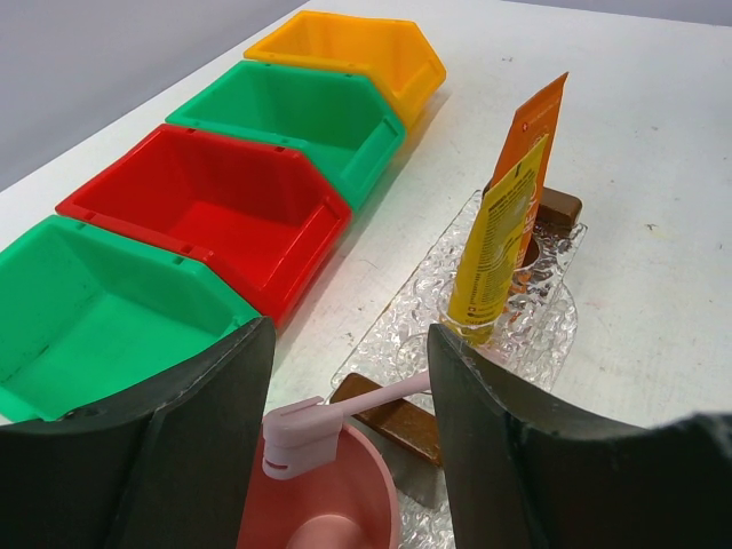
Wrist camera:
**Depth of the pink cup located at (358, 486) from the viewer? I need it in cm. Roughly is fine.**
19 cm

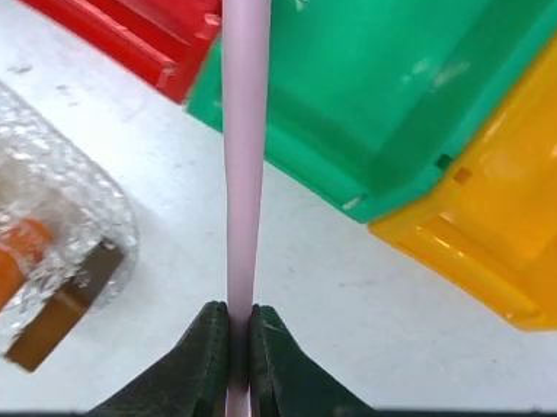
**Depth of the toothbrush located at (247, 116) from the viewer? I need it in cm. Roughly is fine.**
12 cm

